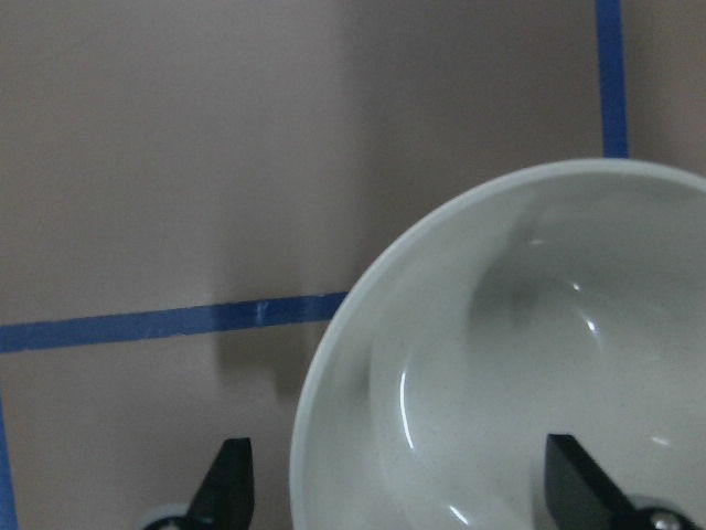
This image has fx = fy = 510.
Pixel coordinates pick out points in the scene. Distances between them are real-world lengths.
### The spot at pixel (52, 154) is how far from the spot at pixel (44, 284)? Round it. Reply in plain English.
About 2 inches, straight-line.

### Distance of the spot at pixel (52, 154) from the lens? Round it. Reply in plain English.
Maybe 7 inches.

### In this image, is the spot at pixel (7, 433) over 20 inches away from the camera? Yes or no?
No.

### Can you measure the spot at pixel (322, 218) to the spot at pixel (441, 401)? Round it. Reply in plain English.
Just about 3 inches.

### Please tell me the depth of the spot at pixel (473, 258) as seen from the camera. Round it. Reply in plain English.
Approximately 7 inches.

